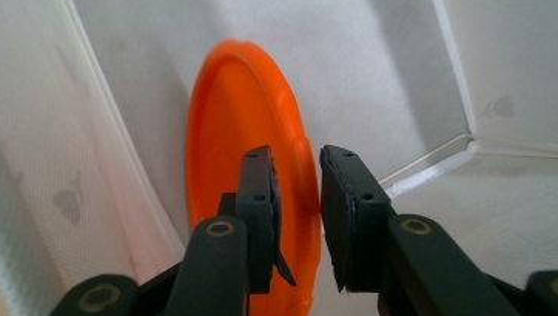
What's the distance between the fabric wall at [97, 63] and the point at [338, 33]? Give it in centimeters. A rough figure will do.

18 cm

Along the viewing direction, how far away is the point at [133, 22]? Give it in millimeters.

224 mm

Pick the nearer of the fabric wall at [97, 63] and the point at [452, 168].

the fabric wall at [97, 63]

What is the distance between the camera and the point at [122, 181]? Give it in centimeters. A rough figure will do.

23 cm

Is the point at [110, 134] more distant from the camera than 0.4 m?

no

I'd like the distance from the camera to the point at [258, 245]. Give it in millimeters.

78 mm

